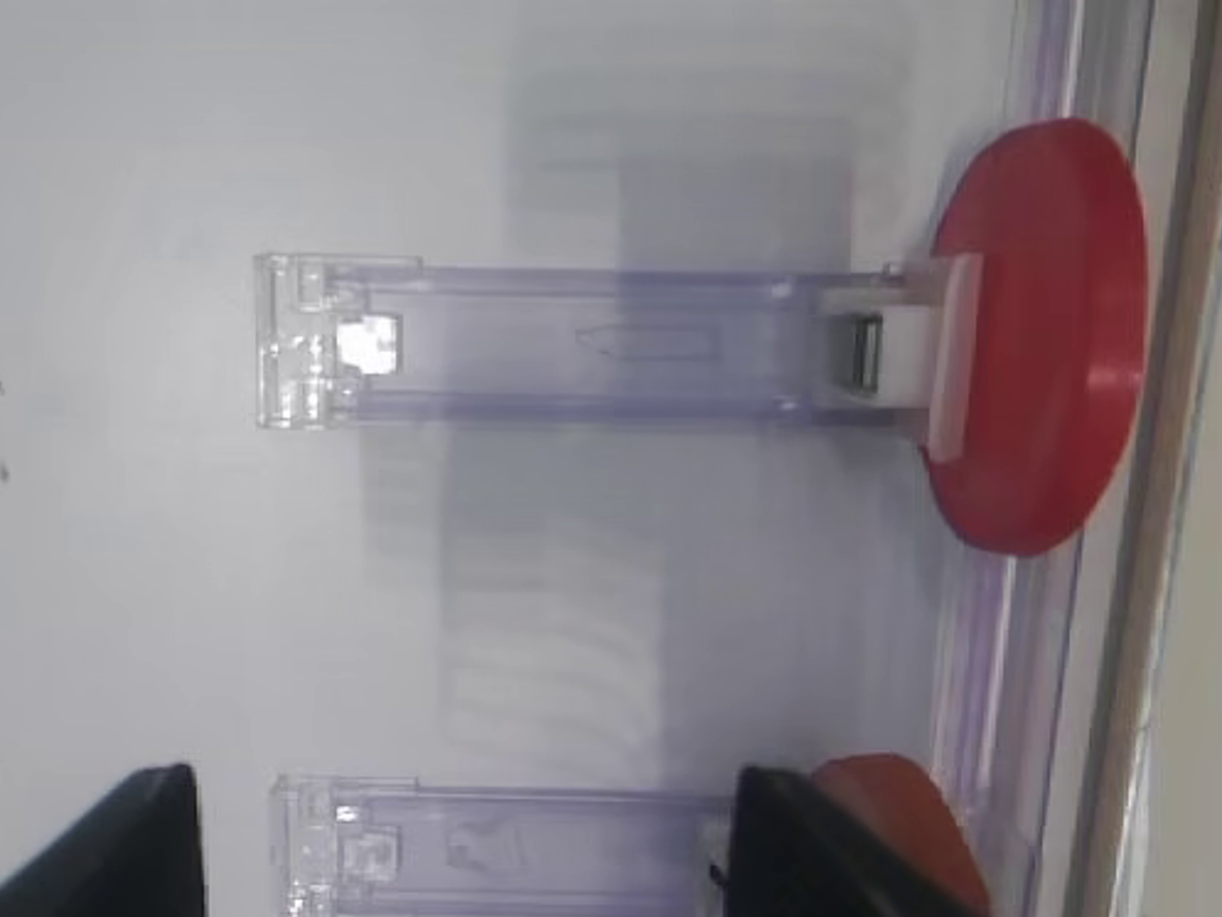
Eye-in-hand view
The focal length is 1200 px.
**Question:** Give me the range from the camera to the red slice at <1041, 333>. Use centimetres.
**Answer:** 20.7

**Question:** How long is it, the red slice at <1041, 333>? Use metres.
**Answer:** 0.076

